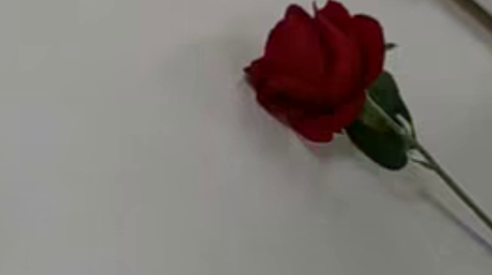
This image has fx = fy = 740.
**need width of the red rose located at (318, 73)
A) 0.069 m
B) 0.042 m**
A)

